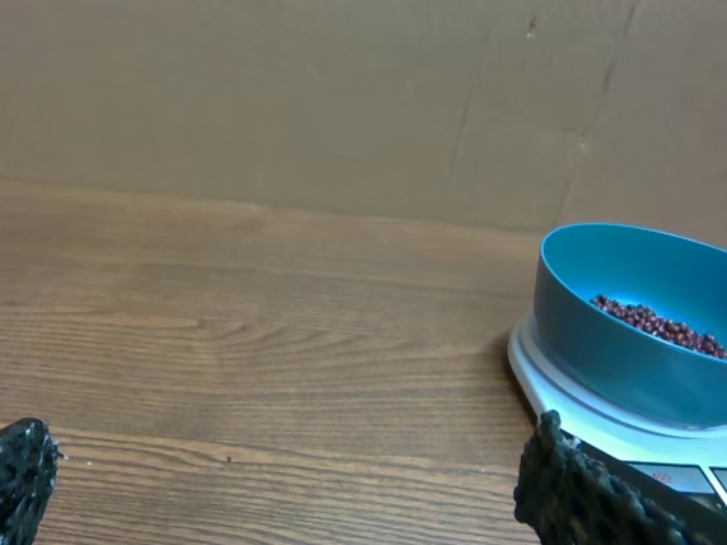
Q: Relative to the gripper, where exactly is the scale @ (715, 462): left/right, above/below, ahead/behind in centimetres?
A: Head 24.6 centimetres right, 15.3 centimetres down and 13.8 centimetres forward.
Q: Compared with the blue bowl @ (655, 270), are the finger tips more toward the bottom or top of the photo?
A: The finger tips are closer to the bottom edge than the blue bowl @ (655, 270).
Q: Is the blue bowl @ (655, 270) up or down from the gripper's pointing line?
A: In the gripper's own frame, pointing straight at the blue bowl @ (655, 270) requires the gripper to move down.
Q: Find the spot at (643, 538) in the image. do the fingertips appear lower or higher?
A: In the image, the fingertips appear higher than the spot at (643, 538).
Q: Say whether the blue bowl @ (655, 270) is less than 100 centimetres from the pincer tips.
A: Yes.
